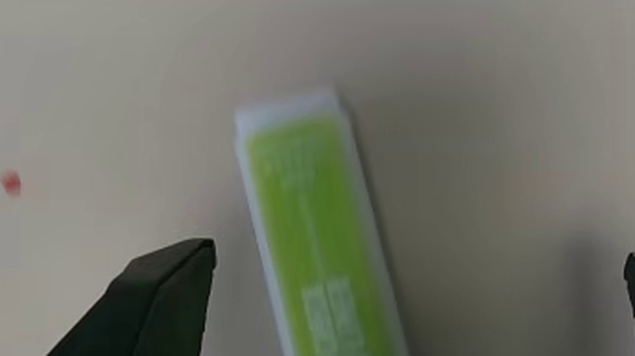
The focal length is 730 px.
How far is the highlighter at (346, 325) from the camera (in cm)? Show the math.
Physical size ≈ 2.5 cm
Opposite edges: (280, 342), (397, 313)
Size in pixels = √((397 − 280)² + (342 − 313)²) = 121 px
Distance from the camera = focal length × physical size / size in pixels = 730 × 2.5 / 121 = 15.1 cm
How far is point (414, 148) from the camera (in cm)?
16.3
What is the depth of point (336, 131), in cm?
16.1
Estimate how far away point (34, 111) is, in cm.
17.1
